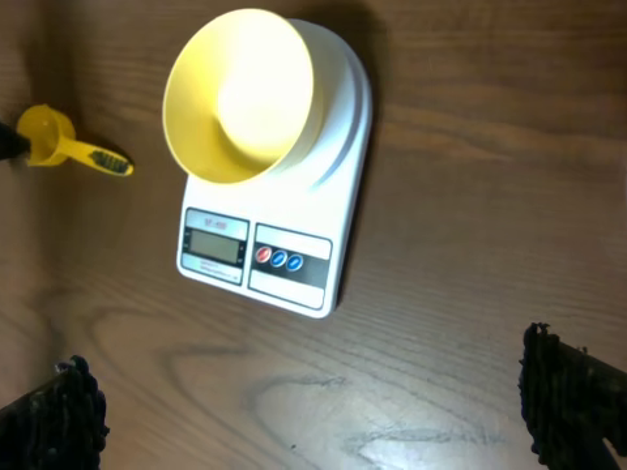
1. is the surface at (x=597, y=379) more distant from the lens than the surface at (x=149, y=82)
nope
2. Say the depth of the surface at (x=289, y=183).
12.2 in
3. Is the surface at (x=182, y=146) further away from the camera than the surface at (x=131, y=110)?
nope
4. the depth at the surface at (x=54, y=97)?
19.1 in
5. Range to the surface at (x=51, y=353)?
18.2 in
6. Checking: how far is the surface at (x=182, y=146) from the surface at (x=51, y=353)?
12.7 in
